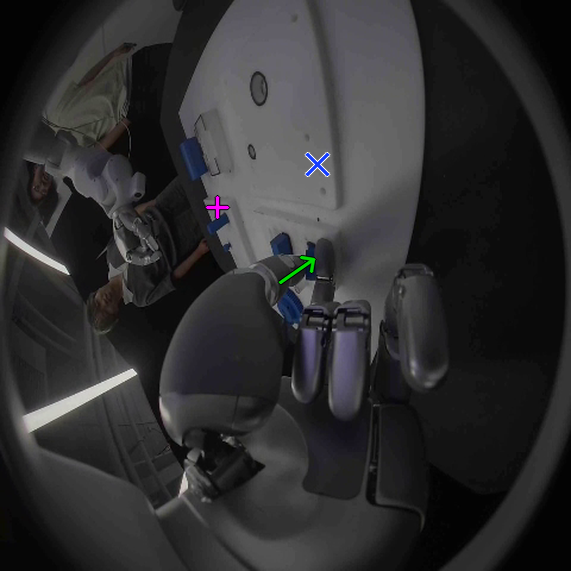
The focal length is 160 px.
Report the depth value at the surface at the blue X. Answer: approximately 9.6 centimetres
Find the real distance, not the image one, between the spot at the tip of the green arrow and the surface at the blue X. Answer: approximately 6.4 centimetres
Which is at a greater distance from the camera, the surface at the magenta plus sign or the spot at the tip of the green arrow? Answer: the surface at the magenta plus sign
